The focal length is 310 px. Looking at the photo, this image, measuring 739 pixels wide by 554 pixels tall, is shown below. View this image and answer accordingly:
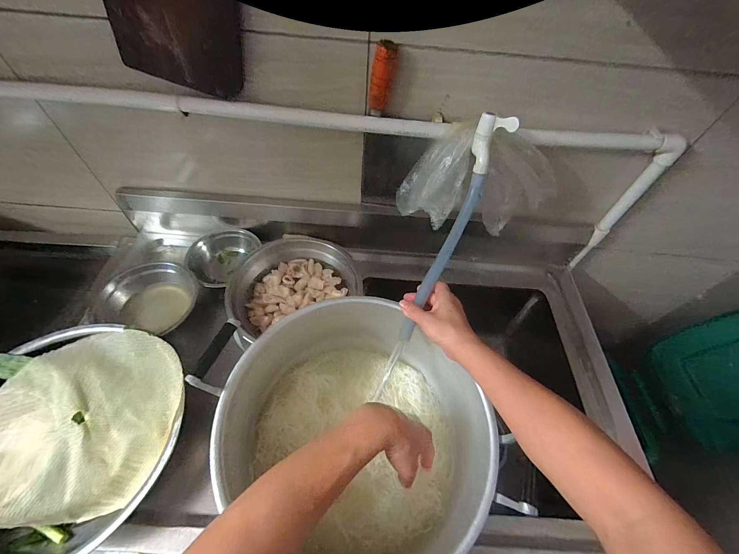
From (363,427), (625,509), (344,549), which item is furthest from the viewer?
(344,549)

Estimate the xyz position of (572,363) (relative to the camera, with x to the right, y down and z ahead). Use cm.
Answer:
(43.8, 18.6, 67.1)

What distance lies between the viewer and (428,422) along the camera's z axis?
52.0 cm

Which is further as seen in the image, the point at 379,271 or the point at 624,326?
the point at 624,326

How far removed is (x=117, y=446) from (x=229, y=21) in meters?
0.66

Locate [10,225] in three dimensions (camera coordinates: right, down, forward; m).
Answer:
(-1.045, -0.149, 0.905)

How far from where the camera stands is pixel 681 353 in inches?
38.10

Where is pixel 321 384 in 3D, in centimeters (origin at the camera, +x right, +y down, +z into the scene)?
(-8.3, 18.7, 53.8)

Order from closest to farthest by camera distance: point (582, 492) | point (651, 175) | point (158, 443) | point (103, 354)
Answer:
point (582, 492)
point (158, 443)
point (103, 354)
point (651, 175)

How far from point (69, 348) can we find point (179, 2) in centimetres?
57.6

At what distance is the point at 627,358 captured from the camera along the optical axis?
106.0cm

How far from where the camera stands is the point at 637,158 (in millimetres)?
602

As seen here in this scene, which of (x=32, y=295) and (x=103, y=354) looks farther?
(x=32, y=295)

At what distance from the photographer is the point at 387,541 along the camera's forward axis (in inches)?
16.37

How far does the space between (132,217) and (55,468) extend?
571 mm

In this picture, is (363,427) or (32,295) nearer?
(363,427)

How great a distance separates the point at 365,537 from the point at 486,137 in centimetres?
59.6

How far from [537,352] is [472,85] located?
25.24 inches

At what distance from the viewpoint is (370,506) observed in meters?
0.43

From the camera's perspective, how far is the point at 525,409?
0.32 metres

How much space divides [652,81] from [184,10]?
0.75 metres

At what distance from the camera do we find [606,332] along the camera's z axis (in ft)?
3.65

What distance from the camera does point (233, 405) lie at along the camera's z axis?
0.39 m
